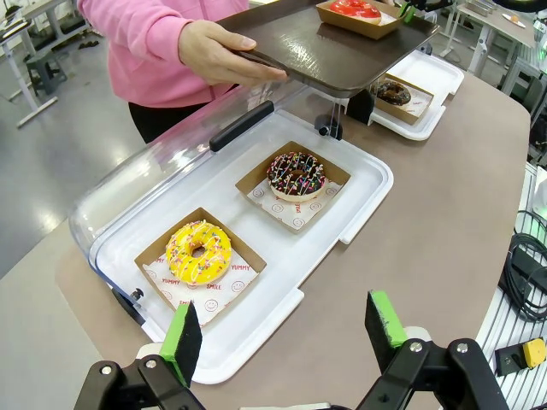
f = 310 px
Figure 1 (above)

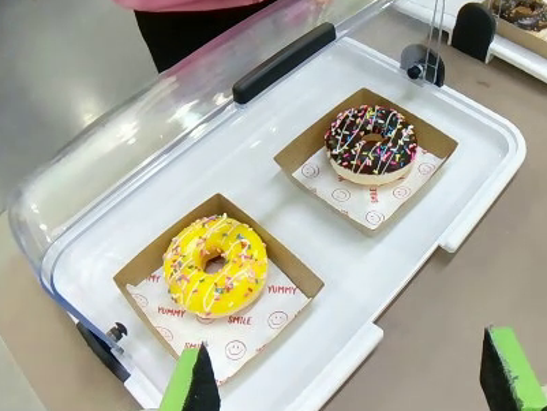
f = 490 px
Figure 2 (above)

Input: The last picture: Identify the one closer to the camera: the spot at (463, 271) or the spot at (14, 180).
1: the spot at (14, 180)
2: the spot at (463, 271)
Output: 2
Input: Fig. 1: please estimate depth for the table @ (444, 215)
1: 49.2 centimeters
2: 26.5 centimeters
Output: 1
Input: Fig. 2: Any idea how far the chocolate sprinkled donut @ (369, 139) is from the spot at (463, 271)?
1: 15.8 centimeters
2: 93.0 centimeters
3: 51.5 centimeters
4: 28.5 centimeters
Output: 1
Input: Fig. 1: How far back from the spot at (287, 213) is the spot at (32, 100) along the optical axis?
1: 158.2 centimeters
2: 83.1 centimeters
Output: 1
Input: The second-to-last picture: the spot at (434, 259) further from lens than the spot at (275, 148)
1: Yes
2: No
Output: 2
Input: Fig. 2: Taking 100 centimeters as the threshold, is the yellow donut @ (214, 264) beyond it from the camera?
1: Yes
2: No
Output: 2
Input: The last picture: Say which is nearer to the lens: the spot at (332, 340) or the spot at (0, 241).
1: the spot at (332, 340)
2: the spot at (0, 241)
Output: 1
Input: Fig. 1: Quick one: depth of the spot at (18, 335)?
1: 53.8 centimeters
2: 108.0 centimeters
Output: 2
